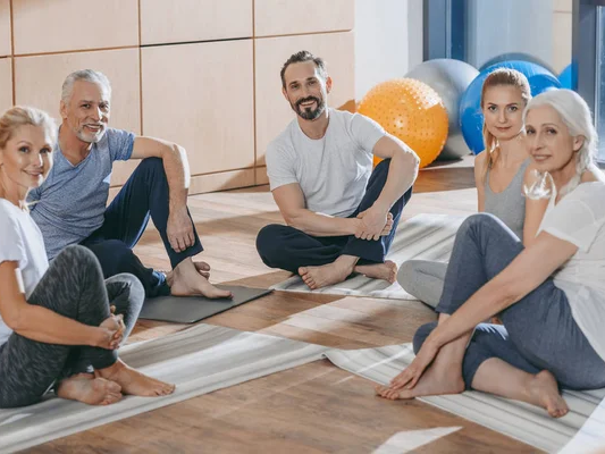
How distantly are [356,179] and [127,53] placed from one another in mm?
1875

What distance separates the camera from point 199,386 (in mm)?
2929

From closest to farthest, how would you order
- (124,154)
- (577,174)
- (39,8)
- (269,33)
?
(577,174), (124,154), (39,8), (269,33)

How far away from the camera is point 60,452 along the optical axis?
98.9 inches

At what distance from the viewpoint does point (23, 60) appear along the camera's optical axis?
509cm

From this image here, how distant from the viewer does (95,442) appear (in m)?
2.56

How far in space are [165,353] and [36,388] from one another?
1.94 ft

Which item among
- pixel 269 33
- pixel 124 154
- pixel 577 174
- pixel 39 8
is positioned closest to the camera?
pixel 577 174

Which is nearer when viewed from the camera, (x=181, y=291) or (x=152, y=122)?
(x=181, y=291)

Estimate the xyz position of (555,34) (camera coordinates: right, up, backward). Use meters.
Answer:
(1.52, 1.15, -6.61)

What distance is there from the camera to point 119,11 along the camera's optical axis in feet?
17.7

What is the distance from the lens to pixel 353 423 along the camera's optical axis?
8.69ft

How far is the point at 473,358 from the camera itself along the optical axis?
110 inches

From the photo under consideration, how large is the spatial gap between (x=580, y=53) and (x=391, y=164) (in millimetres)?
2735

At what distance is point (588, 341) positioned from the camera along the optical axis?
2.63 meters

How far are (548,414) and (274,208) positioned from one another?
2938mm

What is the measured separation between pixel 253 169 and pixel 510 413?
3.62 m

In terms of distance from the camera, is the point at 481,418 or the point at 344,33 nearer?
the point at 481,418

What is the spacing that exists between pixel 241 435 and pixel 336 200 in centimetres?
159

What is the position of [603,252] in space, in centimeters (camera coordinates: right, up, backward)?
(71, -6, -261)

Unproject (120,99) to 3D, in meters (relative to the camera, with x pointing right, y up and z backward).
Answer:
(-0.90, 0.64, -5.47)

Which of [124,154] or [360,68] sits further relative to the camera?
[360,68]

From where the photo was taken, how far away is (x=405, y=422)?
2646 millimetres
